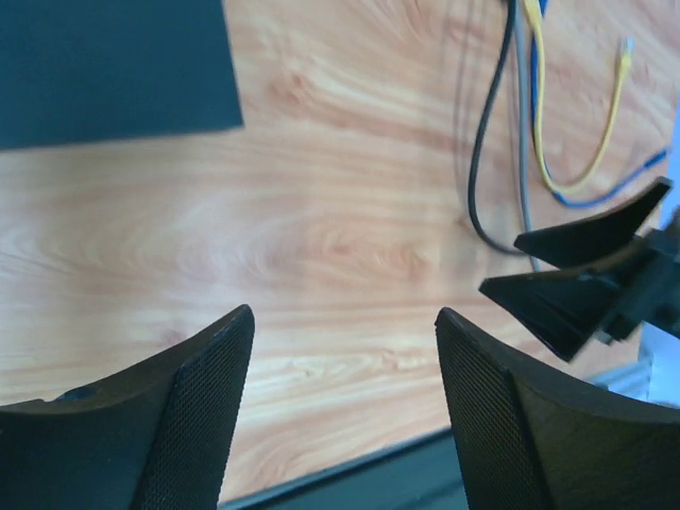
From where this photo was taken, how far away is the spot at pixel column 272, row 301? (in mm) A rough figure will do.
276 mm.
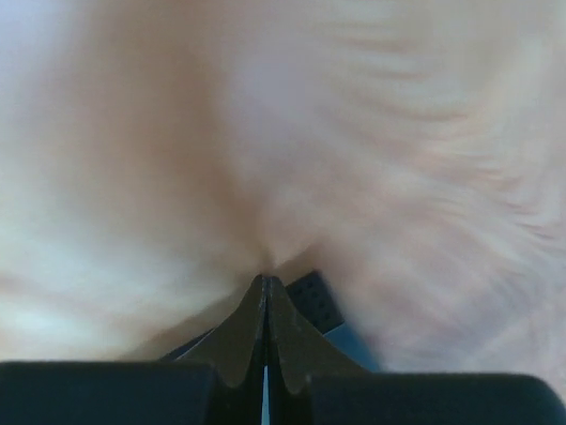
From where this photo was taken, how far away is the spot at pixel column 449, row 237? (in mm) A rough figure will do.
166 mm.
